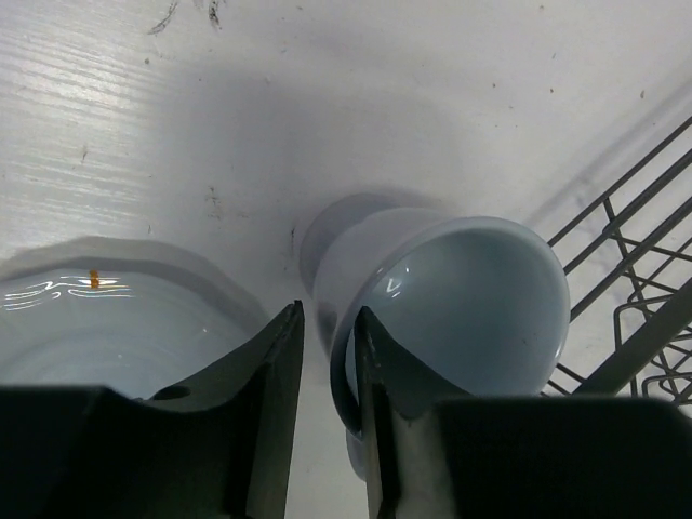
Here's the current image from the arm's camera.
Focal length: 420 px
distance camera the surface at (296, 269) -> It's roughly 20.9 centimetres from the lens.
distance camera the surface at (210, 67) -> It's roughly 17.0 centimetres from the lens.
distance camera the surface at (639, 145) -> It's roughly 25.9 centimetres from the lens.
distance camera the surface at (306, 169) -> It's roughly 19.6 centimetres from the lens.
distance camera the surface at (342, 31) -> It's roughly 18.3 centimetres from the lens.
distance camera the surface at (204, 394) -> It's roughly 7.3 centimetres from the lens.
